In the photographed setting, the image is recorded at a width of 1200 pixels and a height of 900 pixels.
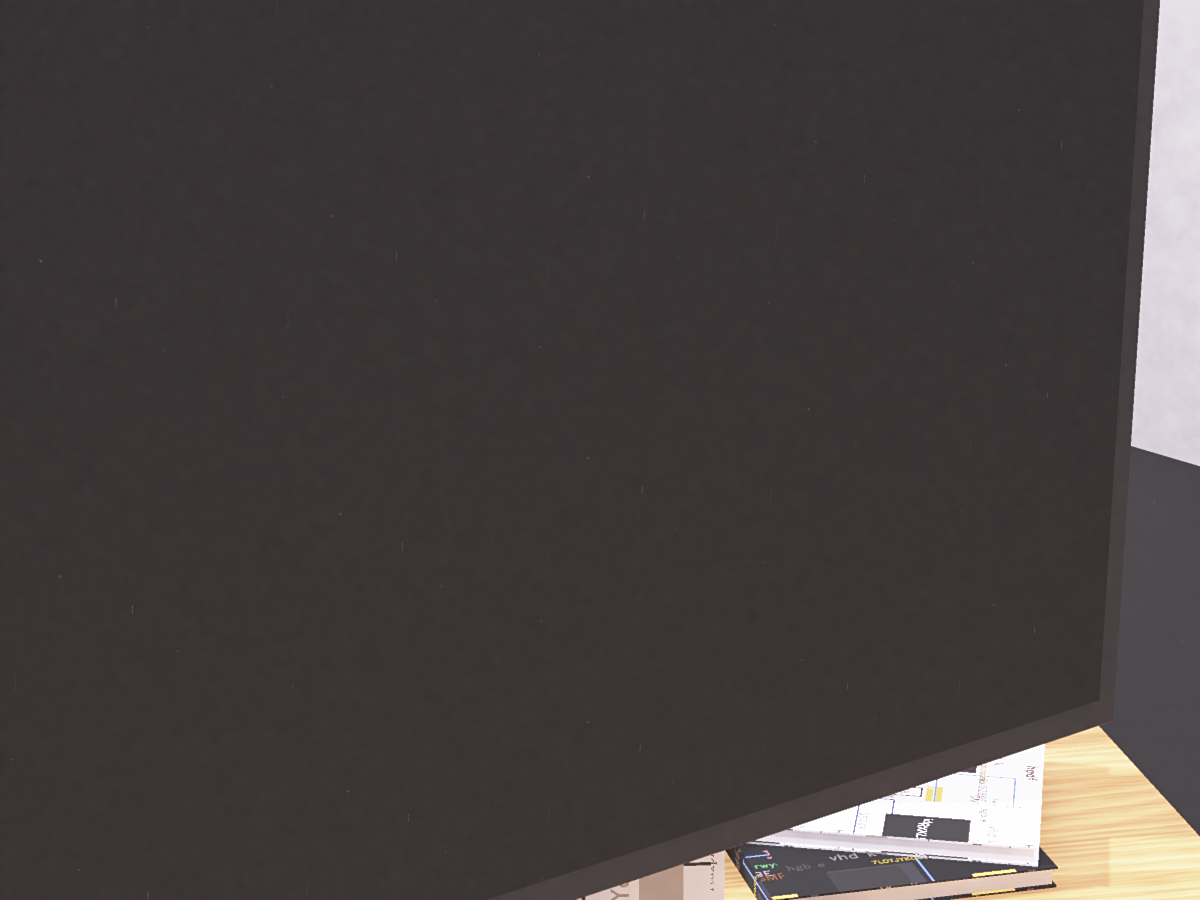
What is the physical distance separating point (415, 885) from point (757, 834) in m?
0.15

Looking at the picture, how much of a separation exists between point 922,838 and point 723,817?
0.30 metres

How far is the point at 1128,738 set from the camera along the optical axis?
3585 mm

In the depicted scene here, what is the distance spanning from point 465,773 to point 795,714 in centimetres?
14.0

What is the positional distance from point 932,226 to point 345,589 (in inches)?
9.94

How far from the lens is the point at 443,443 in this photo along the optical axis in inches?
33.79

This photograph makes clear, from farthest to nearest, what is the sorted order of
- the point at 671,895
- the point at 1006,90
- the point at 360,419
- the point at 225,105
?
1. the point at 671,895
2. the point at 1006,90
3. the point at 360,419
4. the point at 225,105

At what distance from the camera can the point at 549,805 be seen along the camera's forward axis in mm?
922

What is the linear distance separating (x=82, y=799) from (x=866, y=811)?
545 mm

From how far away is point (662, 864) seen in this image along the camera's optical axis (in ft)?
3.15

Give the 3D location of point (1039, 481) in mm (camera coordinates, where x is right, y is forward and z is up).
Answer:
(163, 1024, -12)

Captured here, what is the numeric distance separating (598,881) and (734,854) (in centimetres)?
33.2

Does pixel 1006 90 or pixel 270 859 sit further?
pixel 1006 90

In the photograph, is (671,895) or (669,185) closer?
(669,185)

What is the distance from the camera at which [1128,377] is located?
3.408 ft

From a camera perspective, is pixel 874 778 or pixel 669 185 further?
pixel 874 778

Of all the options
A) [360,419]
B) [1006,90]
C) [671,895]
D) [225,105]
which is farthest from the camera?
[671,895]

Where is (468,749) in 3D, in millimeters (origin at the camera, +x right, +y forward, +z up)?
(-43, 895, -97)

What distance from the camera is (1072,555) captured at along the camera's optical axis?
1045mm

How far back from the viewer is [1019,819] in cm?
127.2

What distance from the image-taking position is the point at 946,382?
3.221ft

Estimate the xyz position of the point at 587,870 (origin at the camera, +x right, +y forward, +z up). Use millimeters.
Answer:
(-4, 941, -143)

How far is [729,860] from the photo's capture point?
127.5 centimetres
